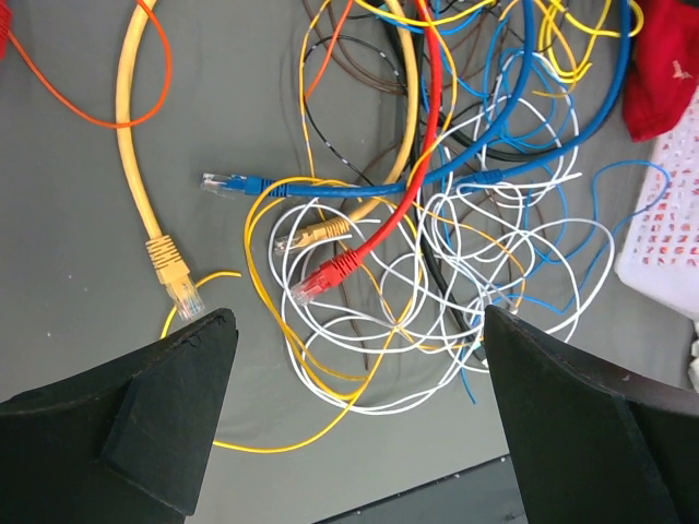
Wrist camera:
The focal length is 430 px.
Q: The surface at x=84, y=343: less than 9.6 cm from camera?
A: no
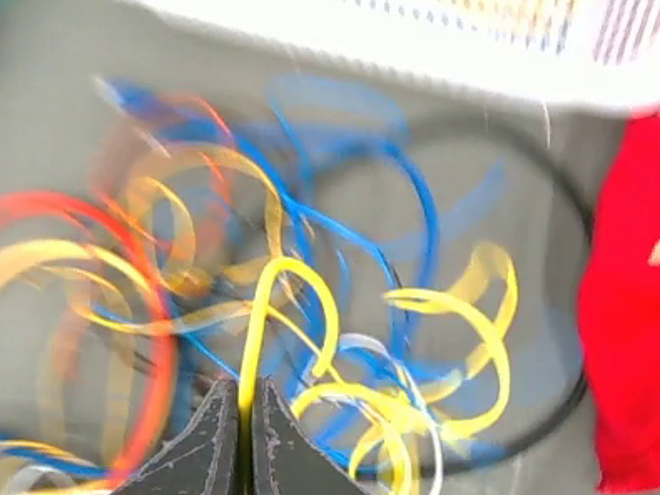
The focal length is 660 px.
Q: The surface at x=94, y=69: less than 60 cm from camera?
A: yes
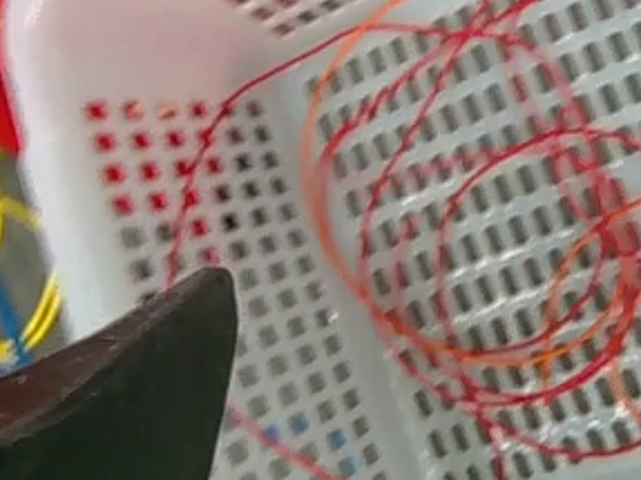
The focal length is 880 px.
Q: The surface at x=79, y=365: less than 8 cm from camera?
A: no
